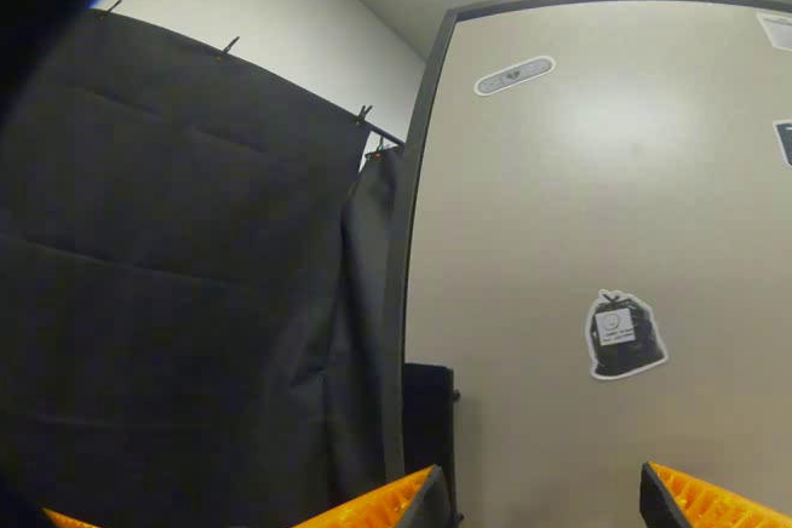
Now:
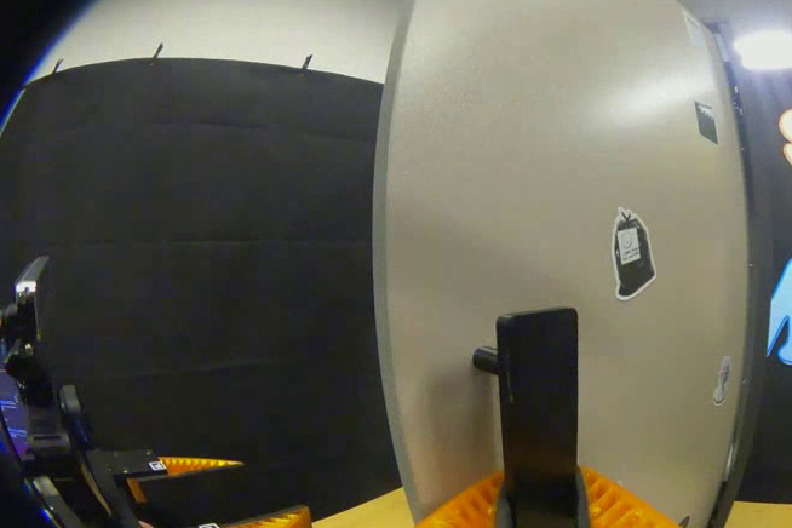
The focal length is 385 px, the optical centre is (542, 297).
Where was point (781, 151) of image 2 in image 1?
hidden
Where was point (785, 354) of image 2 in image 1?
hidden
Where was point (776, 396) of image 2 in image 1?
hidden
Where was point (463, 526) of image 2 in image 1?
on the gripper
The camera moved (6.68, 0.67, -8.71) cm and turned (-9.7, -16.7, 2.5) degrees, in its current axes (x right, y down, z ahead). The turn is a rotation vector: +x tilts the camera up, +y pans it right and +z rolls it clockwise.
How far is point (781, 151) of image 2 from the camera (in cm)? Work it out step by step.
Match in image 1: hidden, so can't triangulate
Depth ≈ 80.4 cm
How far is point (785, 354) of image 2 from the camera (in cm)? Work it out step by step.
Match in image 1: hidden, so can't triangulate
Depth ≈ 72.7 cm
